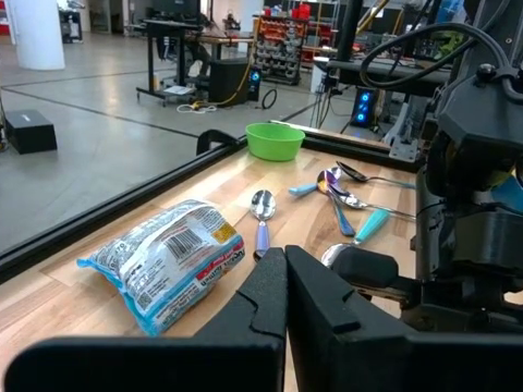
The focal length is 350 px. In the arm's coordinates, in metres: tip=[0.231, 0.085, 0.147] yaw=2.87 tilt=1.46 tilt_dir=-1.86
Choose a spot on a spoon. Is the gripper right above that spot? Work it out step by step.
Spoon: pixel (263, 219)
Spot straight below the gripper: below the image
Error right in the image ≈ 0.022 m
Error up in the image ≈ 0.327 m
Image right, in the arm's axes = (cos(yaw), sin(yaw)) = (cos(2.87), sin(2.87)) = (-0.963, 0.268)
Image up, in the arm's axes = (-sin(yaw), cos(yaw)) = (-0.268, -0.963)
Move = error right * image right + error up * image up = 0.022 * (-0.963, 0.268) + 0.327 * (-0.268, -0.963) = (-0.109, -0.309) m
Goal = tip + move = (0.231, 0.085) + (-0.109, -0.309) = (0.122, -0.224) m
Length of the move = sqrt((-0.109)^2 + (-0.309)^2) = 0.328 m
Lined up (within 0.02 m)? 0.328 >= 0.02, so no
